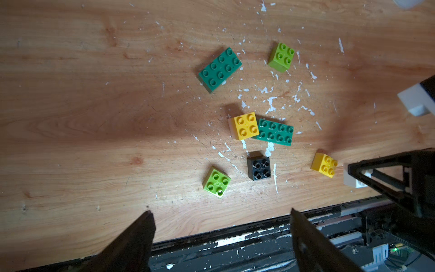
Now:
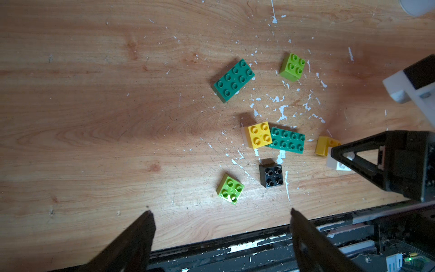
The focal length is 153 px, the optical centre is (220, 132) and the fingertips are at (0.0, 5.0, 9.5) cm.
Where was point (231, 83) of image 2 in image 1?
[217, 72]
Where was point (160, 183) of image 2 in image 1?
[143, 177]
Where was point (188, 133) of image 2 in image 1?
[172, 124]
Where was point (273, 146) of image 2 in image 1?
[261, 138]
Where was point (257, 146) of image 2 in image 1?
[243, 138]
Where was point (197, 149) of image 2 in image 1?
[182, 141]
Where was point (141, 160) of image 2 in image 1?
[122, 153]
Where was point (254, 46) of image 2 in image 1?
[242, 35]
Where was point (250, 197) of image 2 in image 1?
[238, 191]
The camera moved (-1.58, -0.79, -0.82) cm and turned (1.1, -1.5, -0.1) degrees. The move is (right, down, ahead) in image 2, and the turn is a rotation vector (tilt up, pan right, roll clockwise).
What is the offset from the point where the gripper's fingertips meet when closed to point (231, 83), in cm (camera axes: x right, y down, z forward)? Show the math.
In image 1: (217, 72)
Lens distortion: small
Without the rotation = (217, 72) rotated by (-1.1, 1.5, 0.1) degrees = (221, 75)
Disparity in x = 221 - 231 = -10 px
Pixels from centre = 221 - 220 = 1 px
Depth = (focal length · move right - pixels from centre · move ahead) / disparity = (153 · (-1.58) - 1 · (-0.82)) / (-10) = (-241.74 - (-0.82)) / (-10) = -240.92 / (-10) = 24.1 cm
Right of the camera ≈ 1.8 cm
Down from the camera ≈ -7.1 cm
Offset = (right, down, depth) - fingertips = (1.8, -7.1, 24.1) - (0.0, 5.0, 9.5) = (1.8, -12.1, 14.6) cm
Would closing now pinch that exact spot? no
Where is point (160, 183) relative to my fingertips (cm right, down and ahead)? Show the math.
In image 1: (143, 177)
Lens distortion: small
Without the rotation = (143, 177) rotated by (-1.1, 1.5, 0.1) degrees = (147, 179)
Disparity in x = 147 - 160 = -13 px
Pixels from centre = 147 - 220 = -73 px
Depth = (focal length · move right - pixels from centre · move ahead) / disparity = (153 · (-1.58) - (-73) · (-0.82)) / (-13) = (-241.74 - 59.86) / (-13) = -301.6 / (-13) = 23.2 cm
Right of the camera ≈ -9.0 cm
Down from the camera ≈ 7.4 cm
Offset = (right, down, depth) - fingertips = (-9.0, 7.4, 23.2) - (0.0, 5.0, 9.5) = (-9.0, 2.4, 13.7) cm
Would closing now pinch that exact spot? no
